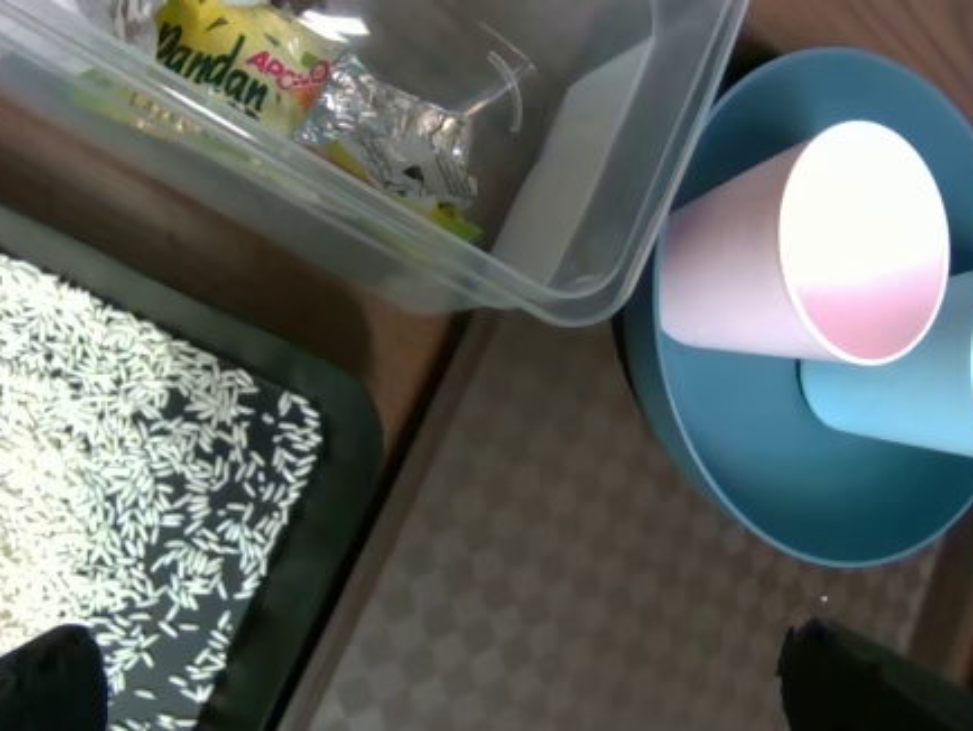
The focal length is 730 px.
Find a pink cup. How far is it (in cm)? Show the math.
Position in the image: (774, 265)
Edge pixels: (795, 358), (817, 135)
Size in pixels = √((817 - 795)² + (358 - 135)²) = 224 px
Actual size ≈ 7.1 cm
Depth = focal length × actual size / size in pixels = 730 × 7.1 / 224 = 23.1 cm
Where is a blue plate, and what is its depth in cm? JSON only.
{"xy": [844, 496], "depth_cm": 31.8}
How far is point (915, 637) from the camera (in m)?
0.361
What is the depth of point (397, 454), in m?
0.267
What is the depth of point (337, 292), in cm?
26.0
